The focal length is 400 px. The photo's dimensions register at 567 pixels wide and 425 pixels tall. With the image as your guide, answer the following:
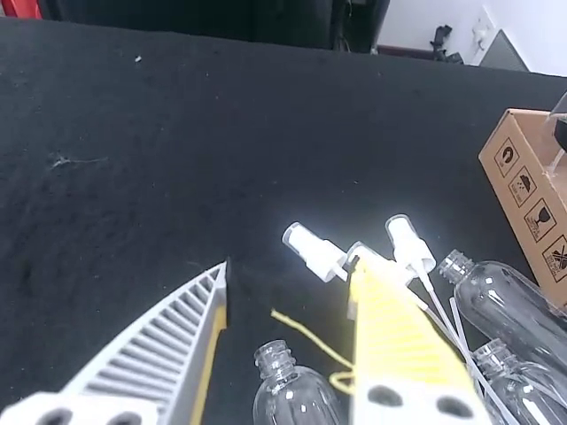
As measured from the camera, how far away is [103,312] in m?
0.242

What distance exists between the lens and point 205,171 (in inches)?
12.66

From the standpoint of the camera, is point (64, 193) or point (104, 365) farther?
point (64, 193)

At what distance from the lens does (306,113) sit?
1.252 feet

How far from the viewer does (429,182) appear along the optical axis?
338 millimetres

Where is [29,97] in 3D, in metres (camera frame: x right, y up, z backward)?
(-0.217, 0.097, -0.359)

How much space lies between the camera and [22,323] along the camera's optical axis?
0.232m

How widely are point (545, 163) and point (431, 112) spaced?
115 mm

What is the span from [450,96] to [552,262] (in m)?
0.214

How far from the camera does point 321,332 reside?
246 millimetres

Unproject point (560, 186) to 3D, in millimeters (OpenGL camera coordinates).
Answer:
(242, 17, -338)

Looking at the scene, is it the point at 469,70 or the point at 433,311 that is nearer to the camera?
the point at 433,311

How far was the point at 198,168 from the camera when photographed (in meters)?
0.322

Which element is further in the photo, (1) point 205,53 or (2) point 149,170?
(1) point 205,53

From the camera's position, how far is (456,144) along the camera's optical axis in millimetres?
374

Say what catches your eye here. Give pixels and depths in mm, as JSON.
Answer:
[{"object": "open bottle", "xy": [281, 381], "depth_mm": 205}]

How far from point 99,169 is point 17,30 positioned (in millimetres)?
242

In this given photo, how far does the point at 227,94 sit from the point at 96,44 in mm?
157
